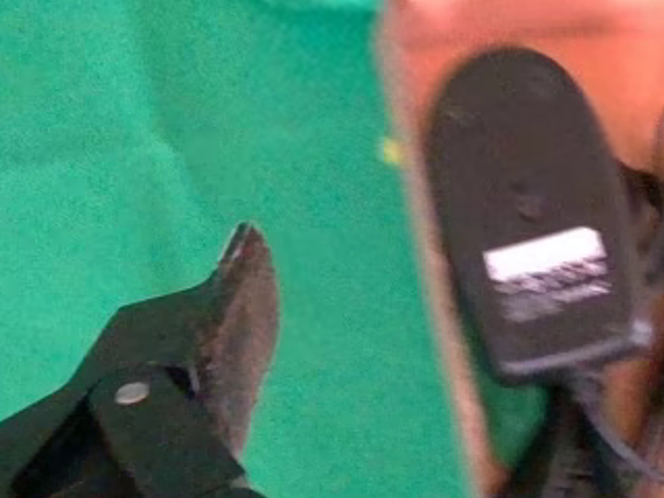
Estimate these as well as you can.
Along the optical axis, the spot at pixel (x=185, y=272) is offset behind the mouse @ (x=530, y=206) by 2.2 in.
Between the spot at pixel (x=306, y=175) and the mouse @ (x=530, y=206), the distance is 3.9 in.
From the viewpoint of this photo, the spot at pixel (x=256, y=121) is 12.9 in away.
The camera sees the spot at pixel (x=306, y=175) at a depth of 12.7 in.
Along the camera's viewing axis, the spot at pixel (x=333, y=411) is 11.8 in out.
The depth at the spot at pixel (x=252, y=121) is 12.9 in.
Relative to the camera, the spot at pixel (x=231, y=129) sits at a depth of 12.8 in.
